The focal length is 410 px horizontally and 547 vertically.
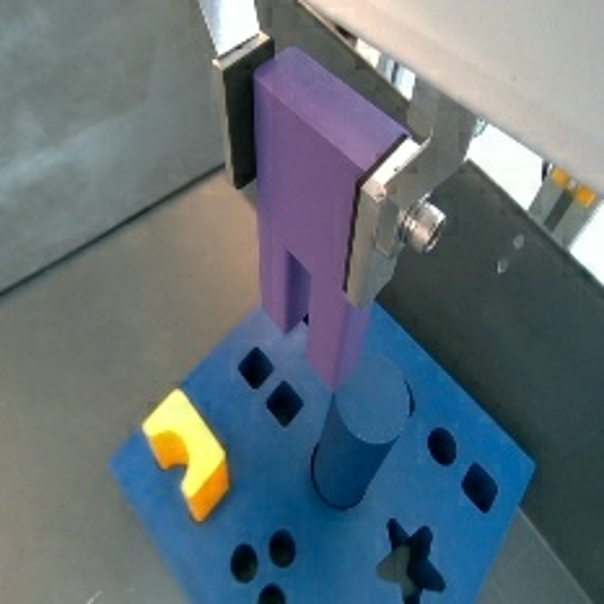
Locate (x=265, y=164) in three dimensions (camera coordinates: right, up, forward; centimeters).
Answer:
(-1.4, 3.9, 15.1)

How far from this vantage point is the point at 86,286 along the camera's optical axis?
1.330 ft

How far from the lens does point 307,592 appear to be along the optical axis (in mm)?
265

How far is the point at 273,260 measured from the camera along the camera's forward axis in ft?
0.584

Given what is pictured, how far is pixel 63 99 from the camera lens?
404mm

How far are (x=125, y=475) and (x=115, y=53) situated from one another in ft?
1.105

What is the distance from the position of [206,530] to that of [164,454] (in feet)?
0.158

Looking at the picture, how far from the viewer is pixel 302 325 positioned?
1.152 feet

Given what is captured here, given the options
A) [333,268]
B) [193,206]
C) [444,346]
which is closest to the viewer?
[333,268]

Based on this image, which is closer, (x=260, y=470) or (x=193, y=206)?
(x=260, y=470)

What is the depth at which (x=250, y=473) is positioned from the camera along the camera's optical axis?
0.966 ft

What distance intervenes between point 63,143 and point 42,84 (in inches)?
1.83

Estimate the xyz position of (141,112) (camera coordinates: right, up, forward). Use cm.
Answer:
(-18.0, 15.9, 44.3)

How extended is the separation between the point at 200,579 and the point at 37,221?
0.315 meters

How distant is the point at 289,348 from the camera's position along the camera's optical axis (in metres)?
0.341

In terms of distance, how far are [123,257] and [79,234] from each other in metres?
0.050

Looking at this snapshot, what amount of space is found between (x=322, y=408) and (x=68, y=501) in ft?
0.700

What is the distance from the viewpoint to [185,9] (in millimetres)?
459

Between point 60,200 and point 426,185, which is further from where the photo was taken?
point 60,200

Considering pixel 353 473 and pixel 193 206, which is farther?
pixel 193 206

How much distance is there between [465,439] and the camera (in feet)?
1.052

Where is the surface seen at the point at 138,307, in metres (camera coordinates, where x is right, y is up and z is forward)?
(-0.165, -0.004, 0.401)

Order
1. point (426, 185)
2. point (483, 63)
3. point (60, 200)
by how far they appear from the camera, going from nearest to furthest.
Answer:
1. point (483, 63)
2. point (426, 185)
3. point (60, 200)
